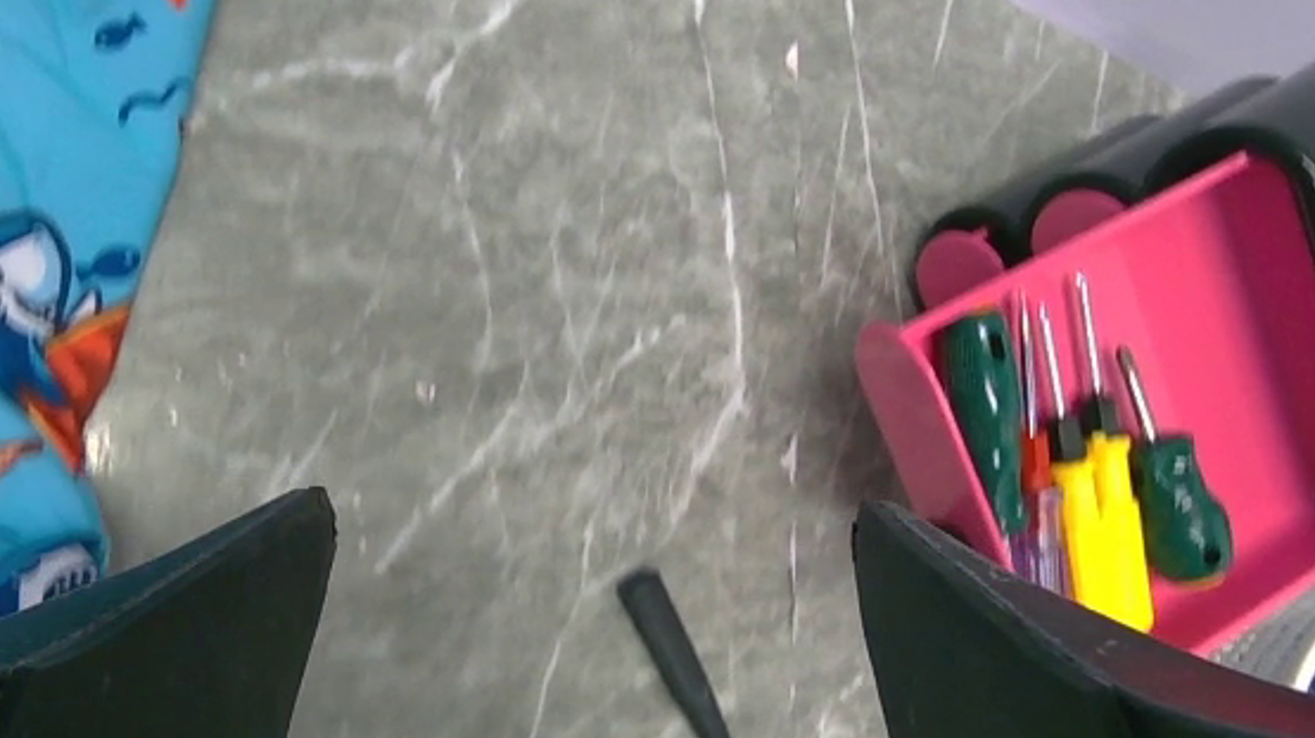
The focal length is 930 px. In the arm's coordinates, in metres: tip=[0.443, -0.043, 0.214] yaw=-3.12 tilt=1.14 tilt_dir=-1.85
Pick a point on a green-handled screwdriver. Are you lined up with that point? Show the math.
Green-handled screwdriver: at (1188, 532)
Spot straight below the gripper: (300, 541)
Offset right in the picture ≈ 0.301 m
Offset up in the picture ≈ 0.008 m
Picture right, in the arm's axes = (cos(yaw), sin(yaw)) = (cos(-3.12), sin(-3.12)) = (-1.000, -0.022)
Picture up, in the arm's axes = (-sin(yaw), cos(yaw)) = (0.022, -1.000)
Move = offset right × picture right + offset up × picture up = 0.301 × (-1.000, -0.022) + 0.008 × (0.022, -1.000) = (-0.301, -0.015) m
New position = tip + move = (0.443, -0.043) + (-0.301, -0.015) = (0.142, -0.058) m
Distance to move = √((-0.301)² + (-0.015)²) = 0.301 m
Lined up (within 0.02 m)? 0.301 ≥ 0.02, so no
